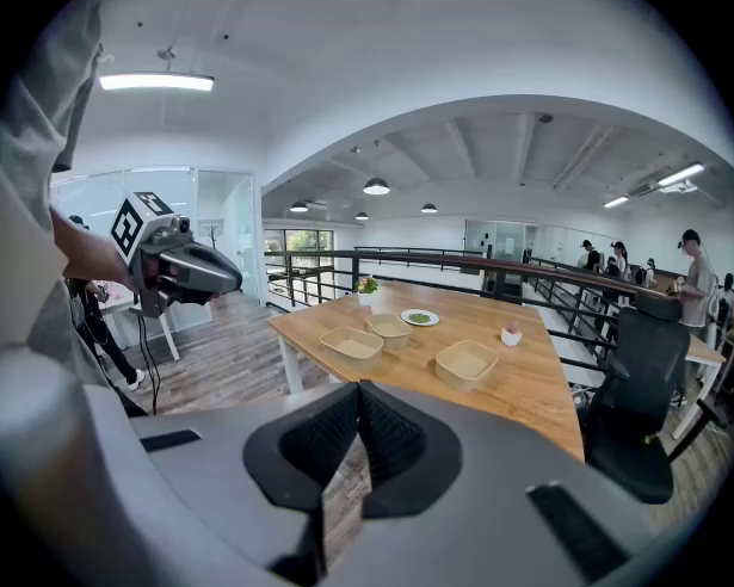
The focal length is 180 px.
What's the depth of the surface at (x=445, y=234) in this frame?
A. 3.72m B. 6.04m
Answer:
B
I'd like the distance from the camera to the surface at (x=399, y=283).
A. 1.99m B. 0.95m C. 1.37m
Answer:
C
What's the depth of the surface at (x=455, y=166) in this frame?
A. 4.20m B. 2.04m C. 8.65m
Answer:
A
